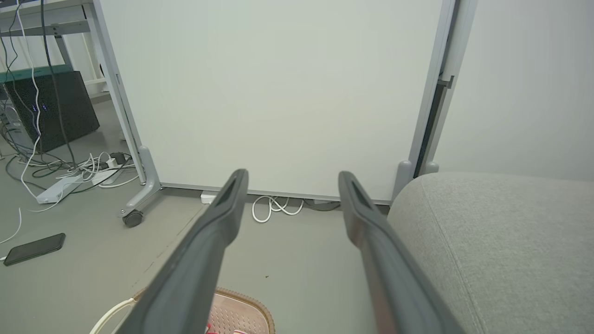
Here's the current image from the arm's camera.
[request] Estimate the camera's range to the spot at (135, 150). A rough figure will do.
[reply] 104 centimeters
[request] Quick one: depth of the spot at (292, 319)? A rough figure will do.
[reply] 54 centimeters
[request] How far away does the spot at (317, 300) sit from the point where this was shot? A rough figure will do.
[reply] 58 centimeters
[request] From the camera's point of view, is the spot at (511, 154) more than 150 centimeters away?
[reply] no
